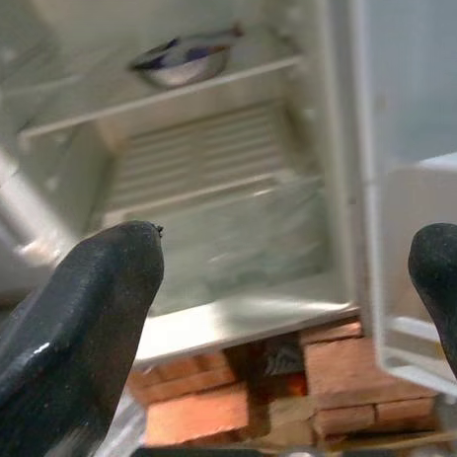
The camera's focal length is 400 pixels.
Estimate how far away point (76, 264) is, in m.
0.07
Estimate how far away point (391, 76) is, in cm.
30.8
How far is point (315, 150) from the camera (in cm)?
59.7
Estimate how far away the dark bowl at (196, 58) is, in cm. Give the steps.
Physical size ≈ 12.6 cm
Endpoints: (134, 72), (231, 51)
Apparent size = sqrt((231 - 134)^2 + (72 - 51)^2) = 99 px
Depth = focal length * physical size / apparent size = 400 * 12.6 / 99 = 50.9 cm
